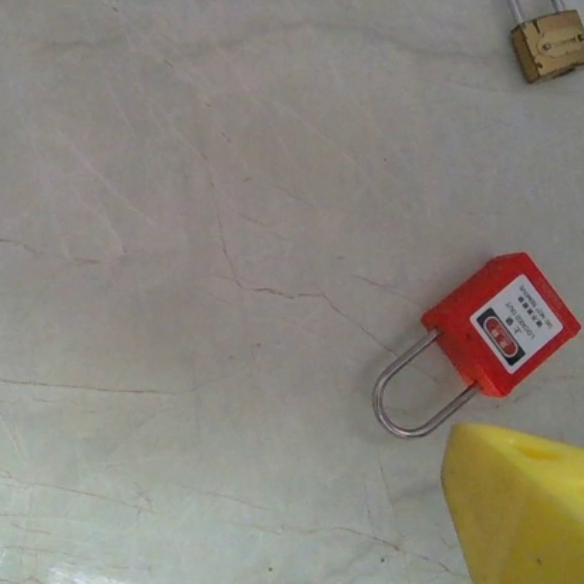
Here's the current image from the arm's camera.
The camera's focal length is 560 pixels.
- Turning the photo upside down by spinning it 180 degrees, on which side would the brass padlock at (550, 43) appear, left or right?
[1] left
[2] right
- [1]
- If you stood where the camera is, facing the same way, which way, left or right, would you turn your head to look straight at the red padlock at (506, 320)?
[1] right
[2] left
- [1]
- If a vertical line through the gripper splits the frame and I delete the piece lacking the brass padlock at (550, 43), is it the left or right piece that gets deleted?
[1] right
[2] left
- [2]
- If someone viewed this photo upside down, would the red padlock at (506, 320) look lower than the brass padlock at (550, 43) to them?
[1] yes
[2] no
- [2]
